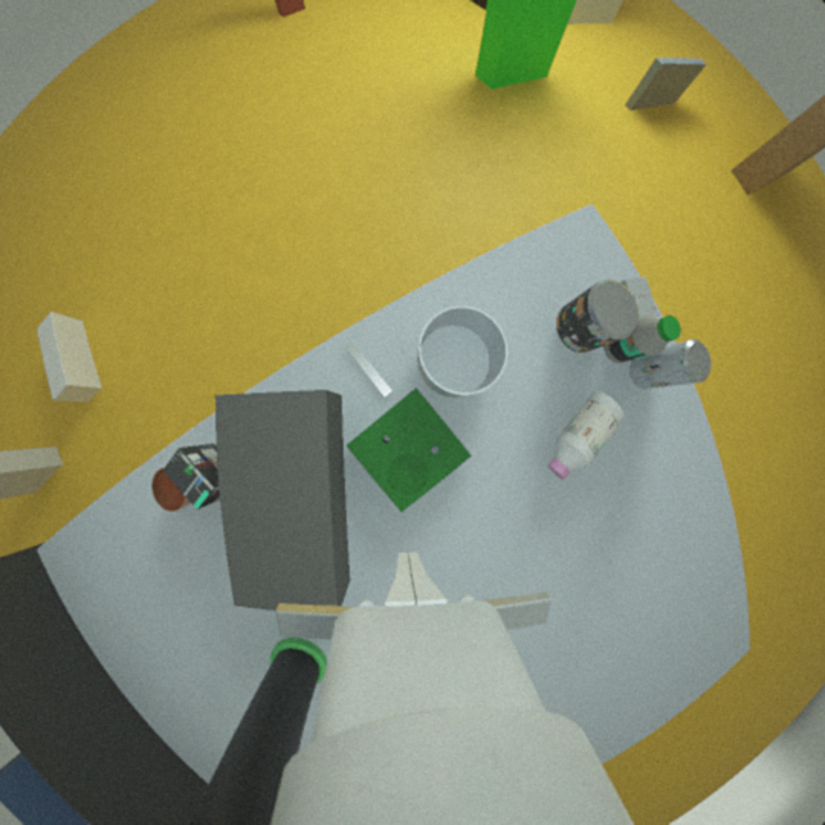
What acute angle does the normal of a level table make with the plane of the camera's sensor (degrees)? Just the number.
89
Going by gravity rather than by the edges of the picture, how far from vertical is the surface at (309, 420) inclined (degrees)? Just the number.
90
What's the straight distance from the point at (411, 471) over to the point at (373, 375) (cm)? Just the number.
13.4
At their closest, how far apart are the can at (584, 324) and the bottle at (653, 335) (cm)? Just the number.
0.8
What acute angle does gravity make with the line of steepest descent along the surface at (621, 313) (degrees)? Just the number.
90
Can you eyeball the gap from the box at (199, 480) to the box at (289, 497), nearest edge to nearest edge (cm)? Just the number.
1.1
